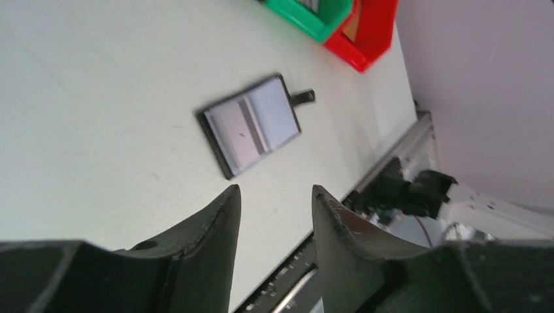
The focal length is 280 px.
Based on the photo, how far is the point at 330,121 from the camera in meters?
0.530

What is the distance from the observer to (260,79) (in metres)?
0.427

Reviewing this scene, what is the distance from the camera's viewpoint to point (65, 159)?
0.282 m

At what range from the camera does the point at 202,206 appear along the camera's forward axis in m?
0.379

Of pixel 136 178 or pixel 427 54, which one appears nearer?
pixel 136 178

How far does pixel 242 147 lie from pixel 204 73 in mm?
112

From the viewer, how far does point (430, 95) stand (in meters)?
0.756

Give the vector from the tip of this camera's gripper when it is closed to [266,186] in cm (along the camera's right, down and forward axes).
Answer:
(-1.8, 2.9, 29.6)

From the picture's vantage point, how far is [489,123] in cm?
68.9

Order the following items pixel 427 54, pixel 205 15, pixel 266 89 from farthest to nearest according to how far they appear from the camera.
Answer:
pixel 427 54
pixel 266 89
pixel 205 15

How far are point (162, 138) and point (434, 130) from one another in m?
0.750

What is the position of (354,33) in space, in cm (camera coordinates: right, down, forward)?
(15.0, -24.6, 55.3)

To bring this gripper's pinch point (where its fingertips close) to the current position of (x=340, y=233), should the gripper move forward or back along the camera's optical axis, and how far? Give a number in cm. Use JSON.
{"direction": "back", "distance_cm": 6.5}

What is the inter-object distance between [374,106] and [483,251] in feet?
2.055

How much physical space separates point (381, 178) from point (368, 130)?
0.113 meters

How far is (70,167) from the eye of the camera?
28.6 centimetres

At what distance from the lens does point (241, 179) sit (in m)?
0.415

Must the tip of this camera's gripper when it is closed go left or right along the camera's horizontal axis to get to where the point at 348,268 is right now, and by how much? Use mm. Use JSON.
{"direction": "right", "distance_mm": 19}

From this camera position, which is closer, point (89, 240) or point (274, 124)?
point (89, 240)

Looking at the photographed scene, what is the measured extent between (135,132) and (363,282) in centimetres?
32.6

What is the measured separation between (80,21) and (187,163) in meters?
0.187

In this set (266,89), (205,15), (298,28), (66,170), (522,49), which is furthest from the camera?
(522,49)

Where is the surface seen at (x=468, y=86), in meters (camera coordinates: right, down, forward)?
(0.462, -0.174, 0.678)

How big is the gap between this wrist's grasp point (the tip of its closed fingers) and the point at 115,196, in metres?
0.246

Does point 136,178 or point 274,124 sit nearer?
point 136,178

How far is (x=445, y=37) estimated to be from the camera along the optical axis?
0.654 metres

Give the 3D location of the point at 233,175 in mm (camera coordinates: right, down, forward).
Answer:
(-63, 25, 393)
